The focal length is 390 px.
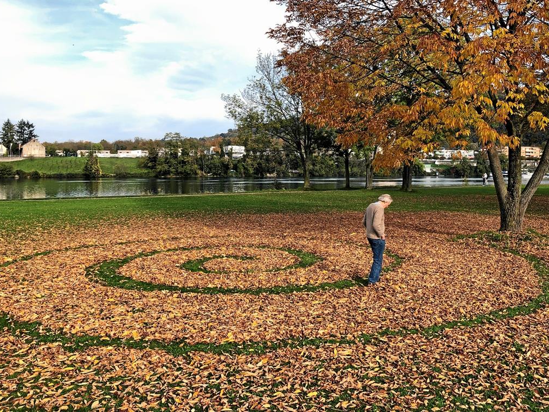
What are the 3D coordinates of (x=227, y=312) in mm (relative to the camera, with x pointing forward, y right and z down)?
(6875, -831, 1899)

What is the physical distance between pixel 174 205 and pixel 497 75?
20.0 m

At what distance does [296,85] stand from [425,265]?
22.7 feet

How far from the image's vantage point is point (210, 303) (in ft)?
24.1

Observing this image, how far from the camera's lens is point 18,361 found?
5177mm

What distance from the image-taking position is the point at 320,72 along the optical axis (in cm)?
1242

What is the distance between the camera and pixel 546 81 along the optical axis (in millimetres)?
11687

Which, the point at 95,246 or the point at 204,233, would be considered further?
the point at 204,233

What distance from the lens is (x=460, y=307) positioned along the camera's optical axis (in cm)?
701

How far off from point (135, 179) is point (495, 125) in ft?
244

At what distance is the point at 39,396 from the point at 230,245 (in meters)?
8.11

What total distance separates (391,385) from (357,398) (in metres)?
0.51

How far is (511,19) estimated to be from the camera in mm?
10454

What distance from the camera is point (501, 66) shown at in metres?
9.64

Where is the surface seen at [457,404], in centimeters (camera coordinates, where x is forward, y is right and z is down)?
(422, 201, 218)

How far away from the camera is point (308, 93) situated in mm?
12542

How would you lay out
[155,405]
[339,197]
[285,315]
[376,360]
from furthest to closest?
[339,197]
[285,315]
[376,360]
[155,405]

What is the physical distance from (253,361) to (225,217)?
14058 millimetres

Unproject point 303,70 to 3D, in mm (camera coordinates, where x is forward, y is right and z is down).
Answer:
(12847, 957, -4526)

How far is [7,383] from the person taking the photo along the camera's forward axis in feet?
15.4

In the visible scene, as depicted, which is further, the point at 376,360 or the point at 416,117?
the point at 416,117

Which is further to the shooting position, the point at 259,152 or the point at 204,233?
the point at 259,152

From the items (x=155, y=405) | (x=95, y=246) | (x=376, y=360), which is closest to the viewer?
(x=155, y=405)
